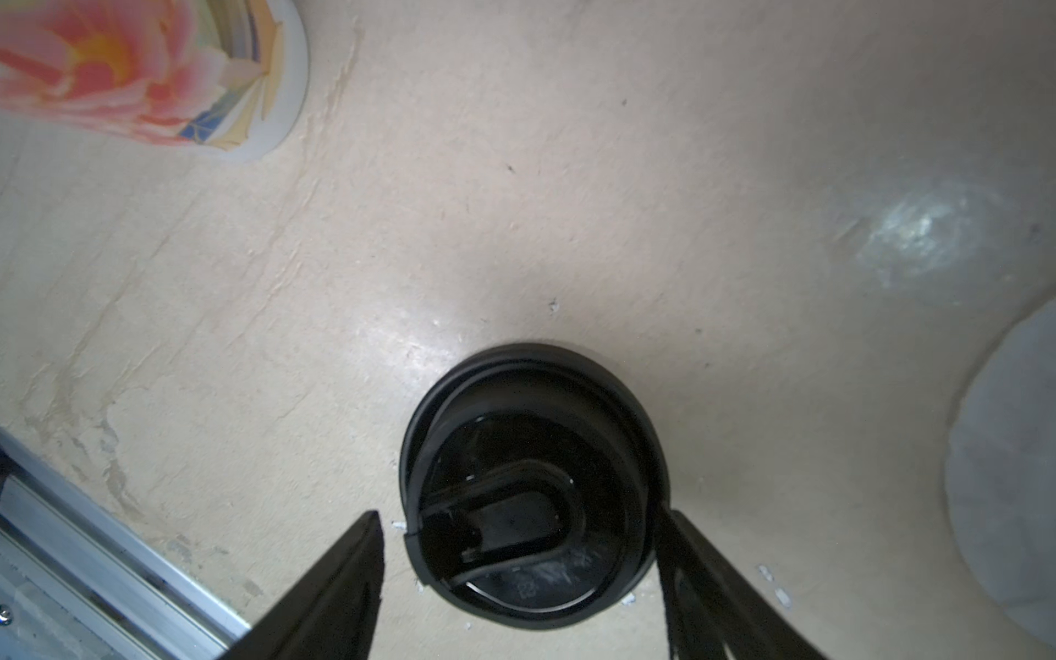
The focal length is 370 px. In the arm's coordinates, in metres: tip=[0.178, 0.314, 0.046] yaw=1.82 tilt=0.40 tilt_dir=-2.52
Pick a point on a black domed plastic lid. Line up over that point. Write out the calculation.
Black domed plastic lid: pixel (533, 473)
Where the gripper would land: (528, 521)
Error right in the picture ≈ 0.001 m
Error up in the picture ≈ 0.013 m
Picture right, in the arm's axes = (cos(yaw), sin(yaw)) = (cos(1.82), sin(1.82)) = (-0.247, 0.969)
Picture up, in the arm's axes = (-sin(yaw), cos(yaw)) = (-0.969, -0.247)
Move = error right × picture right + error up × picture up = 0.001 × (-0.247, 0.969) + 0.013 × (-0.969, -0.247) = (-0.013, -0.002) m
Goal = tip + move = (0.178, 0.314) + (-0.013, -0.002) = (0.165, 0.312) m
Length of the move = √((-0.013)² + (-0.002)²) = 0.013 m
Lined up to begin with (within 0.02 m)? 0.013 < 0.02, so yes
